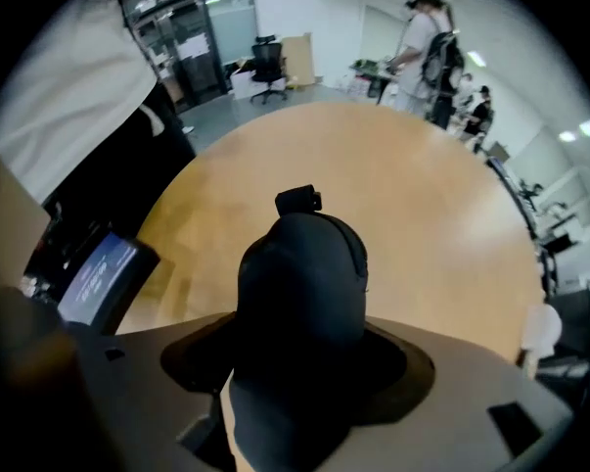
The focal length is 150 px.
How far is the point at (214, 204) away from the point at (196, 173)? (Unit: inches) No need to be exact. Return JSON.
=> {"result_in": 3}
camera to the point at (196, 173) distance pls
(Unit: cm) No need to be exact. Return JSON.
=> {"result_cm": 18}
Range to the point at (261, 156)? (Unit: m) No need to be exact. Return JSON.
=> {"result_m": 0.18}
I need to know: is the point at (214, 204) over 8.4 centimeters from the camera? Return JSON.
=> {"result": true}
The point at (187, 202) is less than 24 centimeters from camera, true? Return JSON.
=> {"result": true}
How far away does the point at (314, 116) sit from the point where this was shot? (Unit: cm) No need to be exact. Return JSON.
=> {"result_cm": 22}
